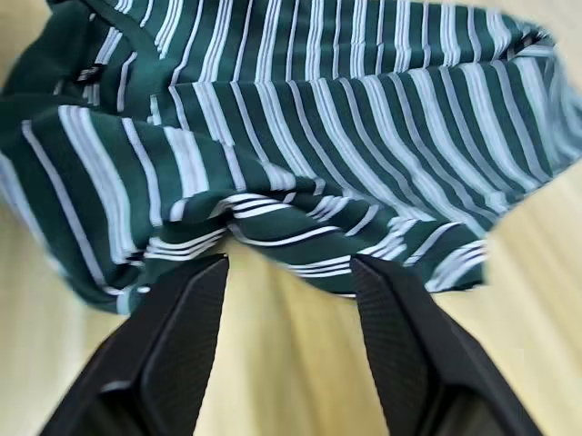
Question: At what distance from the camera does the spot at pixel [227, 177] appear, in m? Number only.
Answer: 0.143

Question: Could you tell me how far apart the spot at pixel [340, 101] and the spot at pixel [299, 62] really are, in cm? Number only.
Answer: 5.1

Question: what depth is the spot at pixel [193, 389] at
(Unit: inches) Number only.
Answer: 2.7

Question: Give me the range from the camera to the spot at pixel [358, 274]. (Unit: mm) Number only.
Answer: 93

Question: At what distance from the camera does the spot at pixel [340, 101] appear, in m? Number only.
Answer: 0.199

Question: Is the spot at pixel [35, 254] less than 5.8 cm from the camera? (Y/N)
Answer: N.

